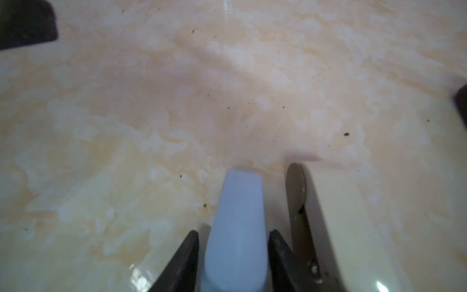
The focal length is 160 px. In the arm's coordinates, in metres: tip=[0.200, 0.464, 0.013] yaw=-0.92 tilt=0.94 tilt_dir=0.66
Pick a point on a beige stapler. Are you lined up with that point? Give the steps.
Beige stapler: pixel (336, 214)
Where the gripper would land, going straight down: (230, 239)
Error right in the picture ≈ 0.050 m
Error up in the picture ≈ 0.010 m
Picture right, in the arm's axes = (cos(yaw), sin(yaw)) = (cos(-0.92), sin(-0.92)) = (0.606, -0.796)
Picture up, in the arm's axes = (-sin(yaw), cos(yaw)) = (0.796, 0.606)
Move = error right × picture right + error up × picture up = 0.050 × (0.606, -0.796) + 0.010 × (0.796, 0.606) = (0.038, -0.034) m
New position = tip + move = (0.200, 0.464) + (0.038, -0.034) = (0.238, 0.430) m
Length of the move = √(0.038² + (-0.034)²) = 0.051 m
Lined up (within 0.02 m)? 0.051 ≥ 0.02, so no
